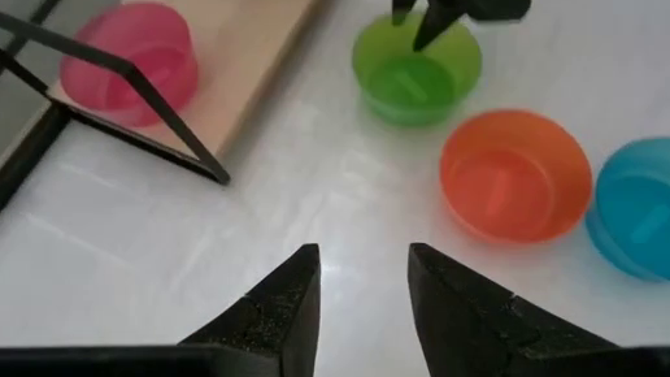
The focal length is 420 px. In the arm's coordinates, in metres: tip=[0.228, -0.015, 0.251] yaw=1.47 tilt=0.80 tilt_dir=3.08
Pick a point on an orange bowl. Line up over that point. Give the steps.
Orange bowl: at (517, 177)
Where the gripper would land: (352, 351)
Offset right in the picture ≈ 0.152 m
Offset up in the picture ≈ 0.144 m
Picture right, in the arm's axes = (cos(yaw), sin(yaw)) = (cos(1.47), sin(1.47)) = (0.101, 0.995)
Picture up, in the arm's axes = (-sin(yaw), cos(yaw)) = (-0.995, 0.101)
Move = offset right * picture right + offset up * picture up = 0.152 * (0.101, 0.995) + 0.144 * (-0.995, 0.101) = (-0.128, 0.166) m
New position = tip + move = (0.228, -0.015) + (-0.128, 0.166) = (0.100, 0.151) m
Distance to move = sqrt((-0.128)^2 + 0.166^2) = 0.210 m
Lined up to begin with (within 0.02 m)? 0.210 >= 0.02, so no
